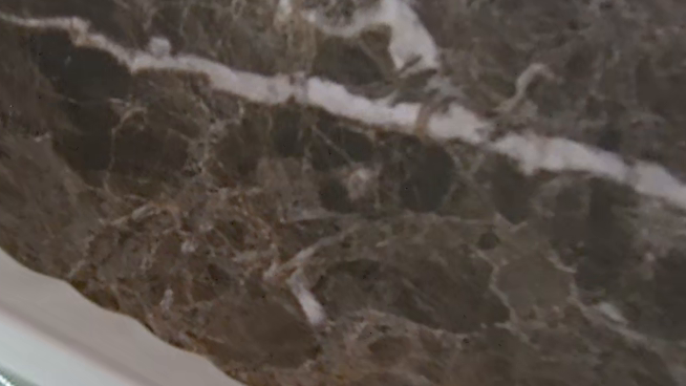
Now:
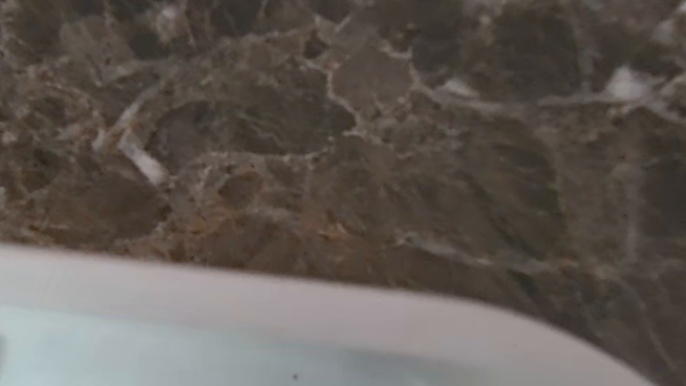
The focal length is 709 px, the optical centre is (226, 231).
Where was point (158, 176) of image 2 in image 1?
[317, 318]
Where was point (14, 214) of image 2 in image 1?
[176, 317]
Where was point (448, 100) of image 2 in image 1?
[598, 319]
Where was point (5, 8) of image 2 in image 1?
[212, 130]
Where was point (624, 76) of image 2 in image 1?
out of view
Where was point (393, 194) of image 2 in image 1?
out of view
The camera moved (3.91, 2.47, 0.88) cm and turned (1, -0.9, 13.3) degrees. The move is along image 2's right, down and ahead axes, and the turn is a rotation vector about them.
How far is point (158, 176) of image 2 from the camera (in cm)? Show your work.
Match in image 1: (317, 318)
Lens distortion: small
Without the rotation = (317, 318) rotated by (-1, 0.9, -13.3) degrees = (348, 306)
Shift in x = 348 - 158 = 190 px
Pixels from centre = 348 - 226 = 122 px
Depth = (focal length · move right - pixels from centre · move ahead) / shift = (709 · 3.91 - 122 · 0.88) / 190 = (2772.19 - 107.36) / 190 = 2664.83 / 190 = 14.0 cm
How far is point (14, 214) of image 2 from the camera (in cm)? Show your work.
Match in image 1: (176, 317)
Lens distortion: small
Without the rotation = (176, 317) rotated by (-1, 0.9, -13.3) degrees = (210, 337)
Shift in x = 210 - 14 = 196 px
Pixels from centre = 210 - 226 = -16 px
Depth = (focal length · move right - pixels from centre · move ahead) / shift = (709 · 3.91 - (-16) · 0.88) / 196 = (2772.19 - (-14.08)) / 196 = 2786.27 / 196 = 14.2 cm
